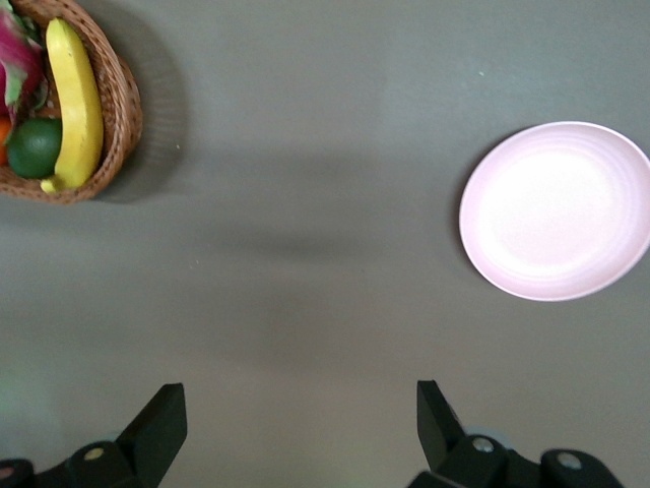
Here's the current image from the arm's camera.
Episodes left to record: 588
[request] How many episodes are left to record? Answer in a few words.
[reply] 588 episodes
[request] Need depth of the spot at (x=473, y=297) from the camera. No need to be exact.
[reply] 487 mm or so.
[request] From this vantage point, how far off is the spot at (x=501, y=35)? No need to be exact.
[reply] Its depth is about 405 mm.
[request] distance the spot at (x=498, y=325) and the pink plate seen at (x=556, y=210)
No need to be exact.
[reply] It's about 156 mm.
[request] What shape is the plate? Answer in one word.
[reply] Round
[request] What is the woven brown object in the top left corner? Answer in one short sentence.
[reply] It is a wicker basket.
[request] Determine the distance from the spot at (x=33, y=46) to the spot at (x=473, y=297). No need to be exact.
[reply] About 606 mm, straight-line.
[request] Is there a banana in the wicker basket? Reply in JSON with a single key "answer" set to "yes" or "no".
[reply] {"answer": "yes"}
